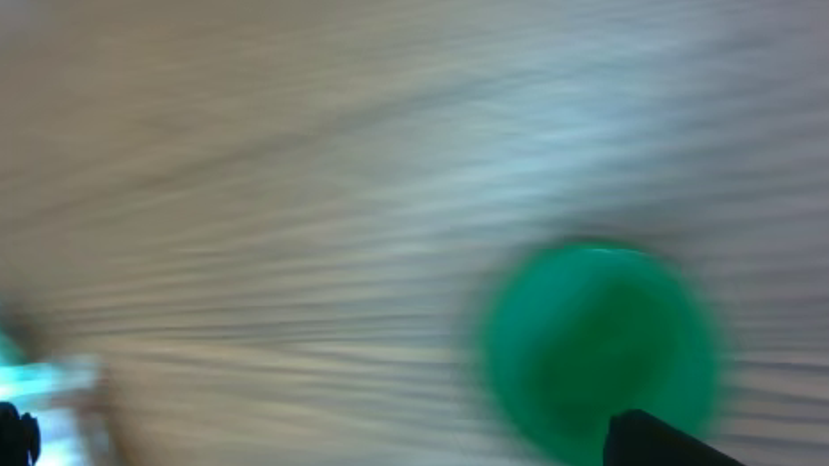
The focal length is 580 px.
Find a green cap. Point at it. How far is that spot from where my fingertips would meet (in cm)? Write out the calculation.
Where the fingertips would meet: at (330, 437), depth ~ 9.5 cm
Green cap: at (598, 335), depth ~ 22.0 cm
Ahead = object depth - fingertip depth = 22.0 - 9.5 = 12.5 cm
Right of the fingertips ~ 10.2 cm
Down from the fingertips ~ 0.7 cm
Total distance = sqrt(ahead**2 + right**2 + down**2) = sqrt(12.5**2 + 10.2**2 + 0.7**2) = 16.1 cm
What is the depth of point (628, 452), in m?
0.088
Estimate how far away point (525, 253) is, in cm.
23.4
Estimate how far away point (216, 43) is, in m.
0.281
